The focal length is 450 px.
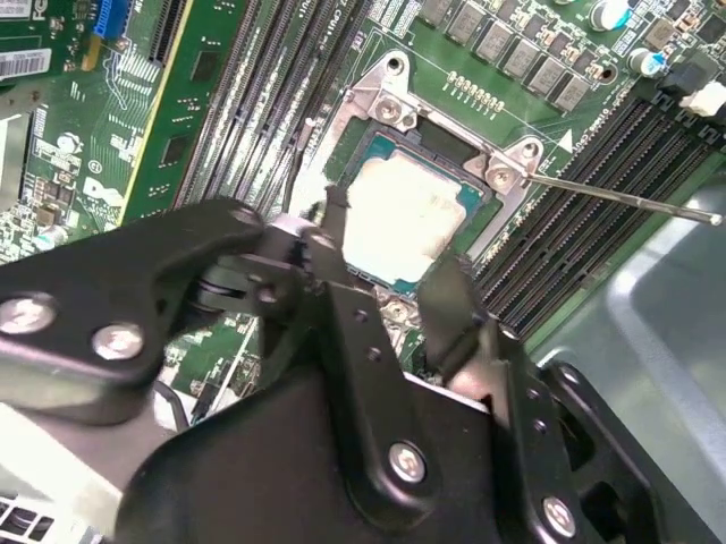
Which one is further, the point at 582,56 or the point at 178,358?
the point at 178,358

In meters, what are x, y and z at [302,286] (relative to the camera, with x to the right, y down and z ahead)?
(-0.013, 0.004, 0.100)

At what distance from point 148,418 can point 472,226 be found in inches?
5.49

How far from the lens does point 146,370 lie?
0.199ft

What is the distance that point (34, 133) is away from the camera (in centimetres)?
16.7

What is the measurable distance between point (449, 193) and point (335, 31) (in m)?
0.07

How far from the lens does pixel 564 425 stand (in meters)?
0.10

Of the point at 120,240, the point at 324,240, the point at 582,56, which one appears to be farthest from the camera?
the point at 582,56

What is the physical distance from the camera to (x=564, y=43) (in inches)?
5.57

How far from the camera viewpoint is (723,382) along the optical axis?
0.428ft

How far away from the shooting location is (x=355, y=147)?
162 millimetres

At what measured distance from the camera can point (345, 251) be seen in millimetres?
178

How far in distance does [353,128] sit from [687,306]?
0.13 meters

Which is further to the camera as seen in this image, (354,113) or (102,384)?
(354,113)

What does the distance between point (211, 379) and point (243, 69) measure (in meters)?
0.15

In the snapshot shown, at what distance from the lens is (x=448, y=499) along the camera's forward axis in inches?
2.67

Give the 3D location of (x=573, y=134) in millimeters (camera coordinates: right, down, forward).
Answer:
(74, -48, 157)

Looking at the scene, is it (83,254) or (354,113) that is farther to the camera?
(354,113)

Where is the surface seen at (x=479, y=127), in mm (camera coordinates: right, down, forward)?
(41, -50, 157)

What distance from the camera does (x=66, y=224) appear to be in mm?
187

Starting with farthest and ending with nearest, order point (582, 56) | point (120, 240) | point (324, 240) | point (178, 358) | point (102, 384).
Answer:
point (178, 358), point (582, 56), point (324, 240), point (120, 240), point (102, 384)

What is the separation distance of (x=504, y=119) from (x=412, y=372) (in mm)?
119

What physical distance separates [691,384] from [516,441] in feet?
0.32
